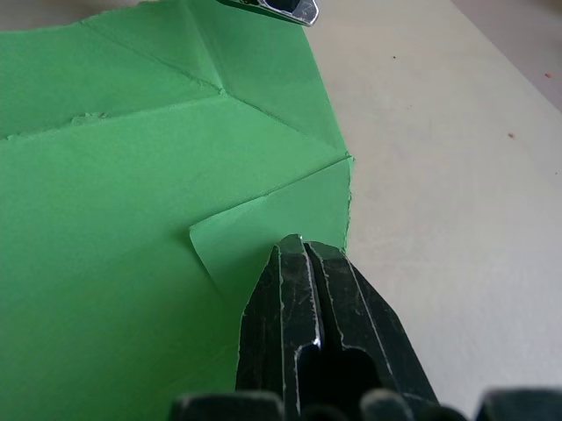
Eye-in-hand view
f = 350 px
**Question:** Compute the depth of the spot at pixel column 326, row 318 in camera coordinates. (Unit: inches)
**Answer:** The depth is 2.5 inches.

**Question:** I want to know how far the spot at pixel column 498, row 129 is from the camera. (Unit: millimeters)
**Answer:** Looks like 177 millimeters.

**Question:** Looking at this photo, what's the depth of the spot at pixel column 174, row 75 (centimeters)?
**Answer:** 12.9 centimeters, roughly.

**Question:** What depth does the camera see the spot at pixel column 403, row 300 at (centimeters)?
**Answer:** I'd say 10.9 centimeters.

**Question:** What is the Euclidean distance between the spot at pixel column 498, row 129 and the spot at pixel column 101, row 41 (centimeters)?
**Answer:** ~18.8 centimeters

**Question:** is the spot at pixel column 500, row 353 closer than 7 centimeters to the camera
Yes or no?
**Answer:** No

